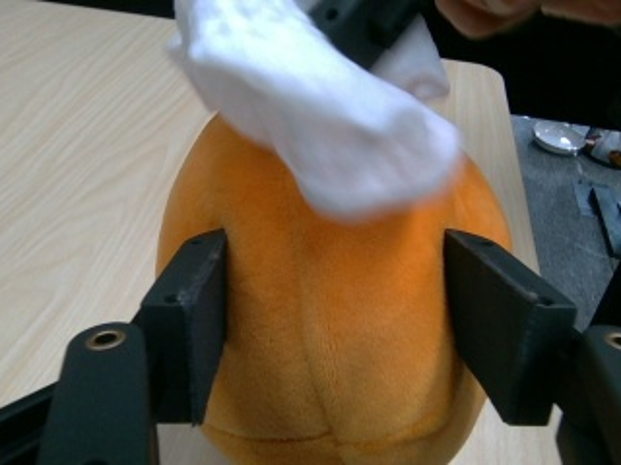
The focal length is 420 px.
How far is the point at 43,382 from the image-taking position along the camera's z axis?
16.5 cm

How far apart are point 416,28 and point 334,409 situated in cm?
8.6

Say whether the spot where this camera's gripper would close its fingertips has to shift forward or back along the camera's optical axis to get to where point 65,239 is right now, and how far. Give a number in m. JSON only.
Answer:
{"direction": "forward", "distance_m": 0.105}

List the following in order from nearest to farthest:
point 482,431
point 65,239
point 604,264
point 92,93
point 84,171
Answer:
point 482,431, point 65,239, point 84,171, point 92,93, point 604,264

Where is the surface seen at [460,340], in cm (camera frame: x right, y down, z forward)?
(3.1, 2.2, 8.7)

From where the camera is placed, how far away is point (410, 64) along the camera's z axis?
10.1 cm

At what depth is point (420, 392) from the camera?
8.2 centimetres

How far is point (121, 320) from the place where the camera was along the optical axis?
18.7 centimetres

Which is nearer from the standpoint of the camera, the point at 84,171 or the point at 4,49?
the point at 84,171

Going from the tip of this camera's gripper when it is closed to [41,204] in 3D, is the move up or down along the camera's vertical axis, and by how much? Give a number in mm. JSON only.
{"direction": "up", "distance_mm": 24}

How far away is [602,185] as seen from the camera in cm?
141.5

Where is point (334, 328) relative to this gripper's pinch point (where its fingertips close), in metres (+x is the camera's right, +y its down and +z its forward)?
(-0.002, 0.011, -0.034)

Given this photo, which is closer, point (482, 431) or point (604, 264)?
point (482, 431)

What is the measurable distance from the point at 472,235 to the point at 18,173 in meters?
0.27

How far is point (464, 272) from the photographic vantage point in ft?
0.28

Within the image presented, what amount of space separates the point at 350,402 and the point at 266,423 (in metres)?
0.02

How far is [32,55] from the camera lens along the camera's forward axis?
365 mm

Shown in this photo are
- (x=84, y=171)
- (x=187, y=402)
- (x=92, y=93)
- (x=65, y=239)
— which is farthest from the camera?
(x=92, y=93)

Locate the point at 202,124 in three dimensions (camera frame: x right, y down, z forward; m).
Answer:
(-0.078, -0.078, 0.302)

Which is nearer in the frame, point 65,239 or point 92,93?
point 65,239

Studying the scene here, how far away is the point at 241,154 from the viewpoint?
3.55 inches

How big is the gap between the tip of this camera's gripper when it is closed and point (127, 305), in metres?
0.12

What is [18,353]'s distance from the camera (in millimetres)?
173

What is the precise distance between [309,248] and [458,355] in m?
0.04

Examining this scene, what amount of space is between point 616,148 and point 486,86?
57.78 inches

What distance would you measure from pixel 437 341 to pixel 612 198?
1585 millimetres

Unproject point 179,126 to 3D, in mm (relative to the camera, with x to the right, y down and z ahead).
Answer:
(-94, -76, 299)
